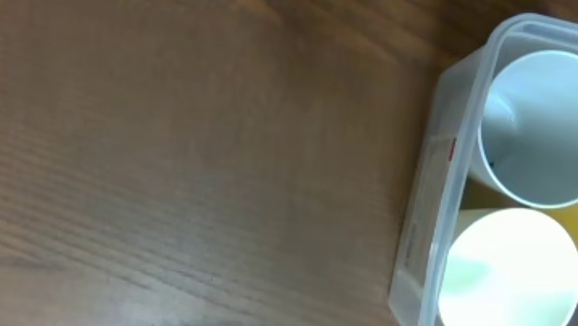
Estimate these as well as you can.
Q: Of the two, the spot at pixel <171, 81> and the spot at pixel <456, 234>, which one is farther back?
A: the spot at pixel <171, 81>
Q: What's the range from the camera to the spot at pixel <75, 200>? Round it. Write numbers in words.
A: thirty-two centimetres
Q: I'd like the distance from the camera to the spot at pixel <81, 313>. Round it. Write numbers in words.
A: thirty-two centimetres
